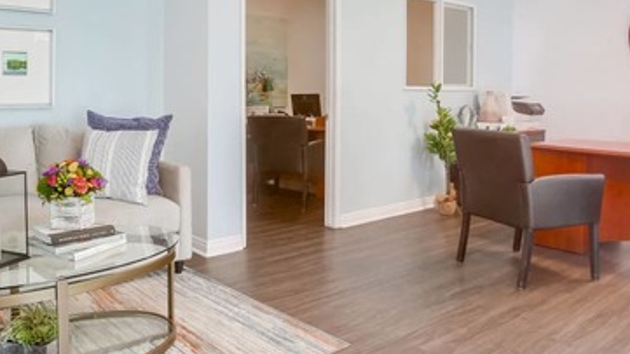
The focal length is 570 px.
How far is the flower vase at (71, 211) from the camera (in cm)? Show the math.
Endpoints: (48, 213), (95, 213)
True span ~ 21.3 cm
Span in pixels = 95 - 48 = 47 px
Distance from the camera = focal length * true span / span in pixels = 570 * 21.3 / 47 = 258.3 cm
